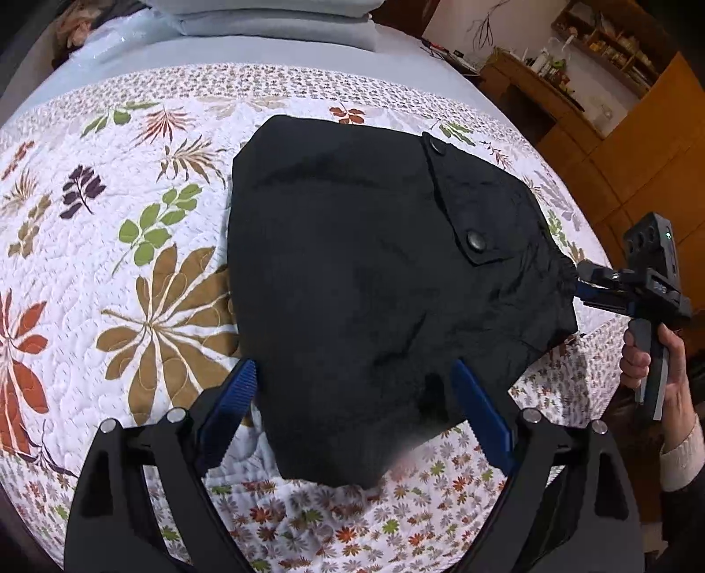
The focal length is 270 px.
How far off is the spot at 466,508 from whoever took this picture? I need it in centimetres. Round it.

The spot at 466,508 sits about 16 centimetres away.

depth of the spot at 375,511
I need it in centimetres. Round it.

14 centimetres, roughly.

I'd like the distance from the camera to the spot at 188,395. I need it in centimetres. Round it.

Estimated at 13 centimetres.

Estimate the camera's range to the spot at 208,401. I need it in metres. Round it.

The spot at 208,401 sits about 0.08 metres away.

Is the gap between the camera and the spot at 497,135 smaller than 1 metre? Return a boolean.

true

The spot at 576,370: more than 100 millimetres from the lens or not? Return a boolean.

true

